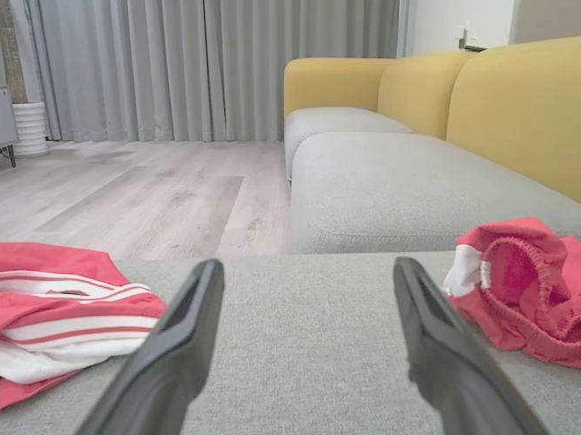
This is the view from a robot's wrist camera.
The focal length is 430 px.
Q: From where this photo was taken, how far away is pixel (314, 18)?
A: 3574 mm.
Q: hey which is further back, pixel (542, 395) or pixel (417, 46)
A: Pixel (417, 46).
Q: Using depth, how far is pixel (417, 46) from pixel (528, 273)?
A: 3132 mm.
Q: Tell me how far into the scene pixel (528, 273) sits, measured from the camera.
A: 290 mm.
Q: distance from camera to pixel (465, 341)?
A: 76 mm.
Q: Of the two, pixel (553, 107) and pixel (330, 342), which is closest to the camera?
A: Pixel (330, 342).
